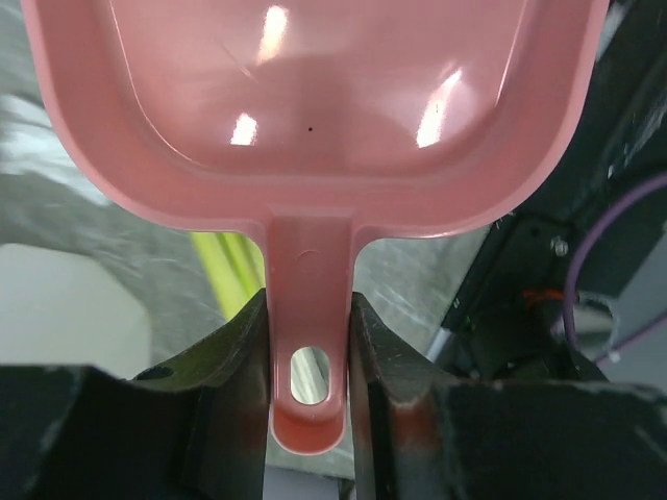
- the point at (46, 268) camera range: 31.1 centimetres
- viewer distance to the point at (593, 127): 26.9 centimetres
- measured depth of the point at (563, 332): 33.8 centimetres
